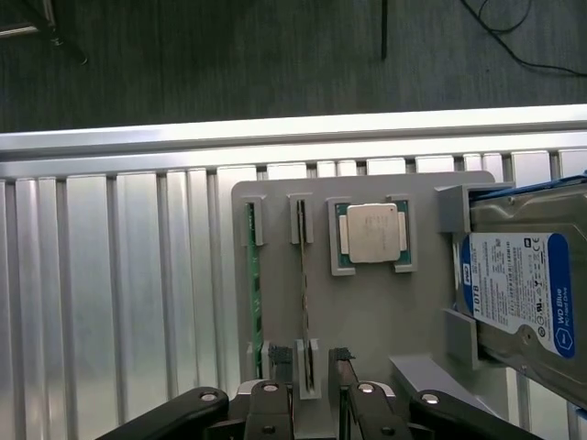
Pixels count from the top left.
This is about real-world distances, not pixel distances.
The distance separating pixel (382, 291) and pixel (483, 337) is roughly 7 cm.
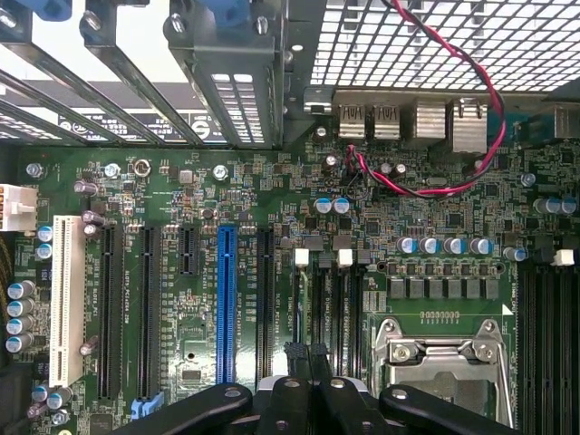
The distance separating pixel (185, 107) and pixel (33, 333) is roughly 15 cm.
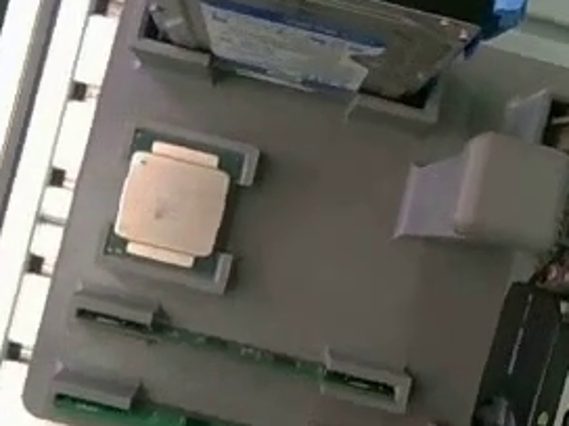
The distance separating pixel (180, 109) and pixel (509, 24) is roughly 18 cm.
